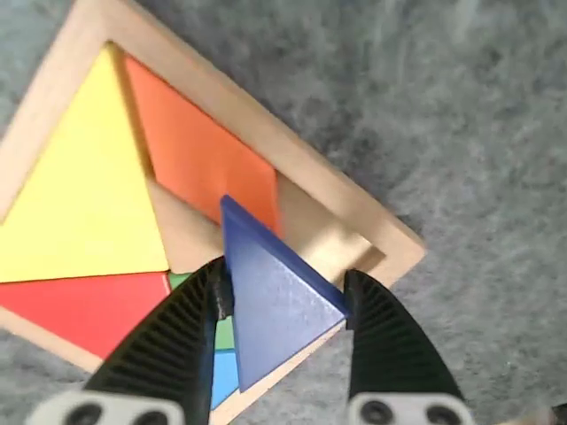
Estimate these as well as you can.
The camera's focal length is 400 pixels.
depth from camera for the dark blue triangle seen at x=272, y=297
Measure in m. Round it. 0.12
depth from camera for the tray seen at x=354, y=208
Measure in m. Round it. 0.13
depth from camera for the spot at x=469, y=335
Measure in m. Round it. 0.17
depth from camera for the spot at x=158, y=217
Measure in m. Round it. 0.14
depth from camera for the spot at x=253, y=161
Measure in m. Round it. 0.13
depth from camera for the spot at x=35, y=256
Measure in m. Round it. 0.15
